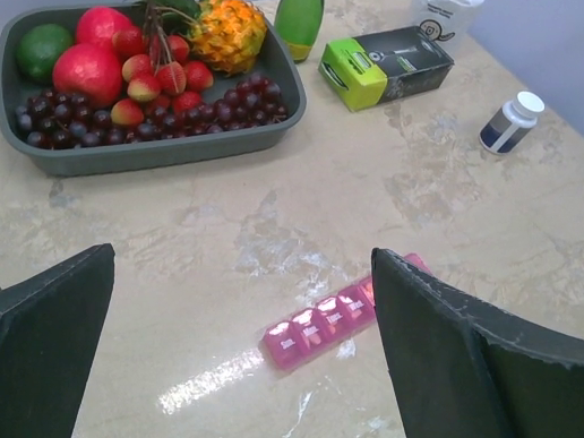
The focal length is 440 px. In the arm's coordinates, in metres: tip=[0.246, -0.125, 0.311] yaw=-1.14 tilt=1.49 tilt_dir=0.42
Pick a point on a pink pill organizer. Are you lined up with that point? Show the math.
Pink pill organizer: at (294, 341)
Spot straight below the gripper: (204, 413)
Error right in the picture ~ 0.079 m
Error up in the picture ~ 0.059 m
Picture right, in the arm's axes = (cos(yaw), sin(yaw)) = (cos(-1.14), sin(-1.14)) = (0.418, -0.909)
Picture up, in the arm's axes = (-sin(yaw), cos(yaw)) = (0.909, 0.418)
Move = error right * picture right + error up * picture up = 0.079 * (0.418, -0.909) + 0.059 * (0.909, 0.418) = (0.087, -0.047) m
New position = tip + move = (0.246, -0.125) + (0.087, -0.047) = (0.333, -0.172) m
Length of the move = sqrt(0.087**2 + (-0.047)**2) = 0.099 m
Lined up (within 0.02 m)? 0.099 >= 0.02, so no
